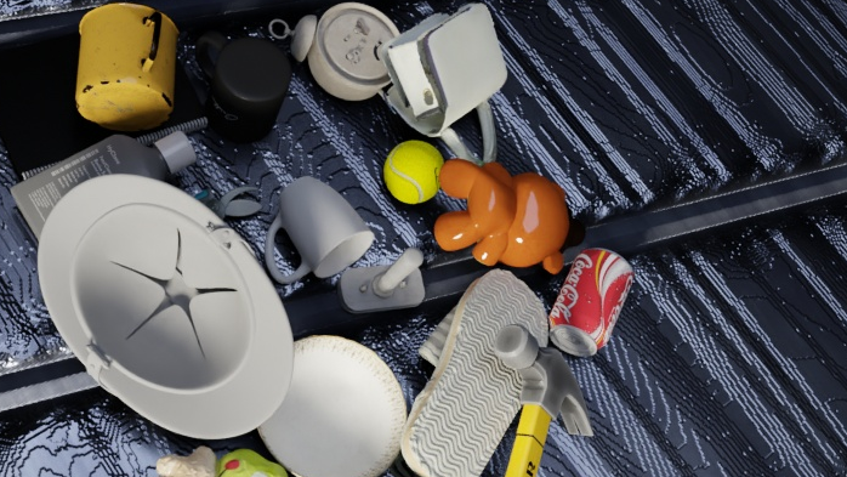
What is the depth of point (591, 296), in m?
1.13
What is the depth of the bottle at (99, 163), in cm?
109.2
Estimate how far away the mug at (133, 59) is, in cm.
111.0
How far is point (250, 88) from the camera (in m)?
1.13
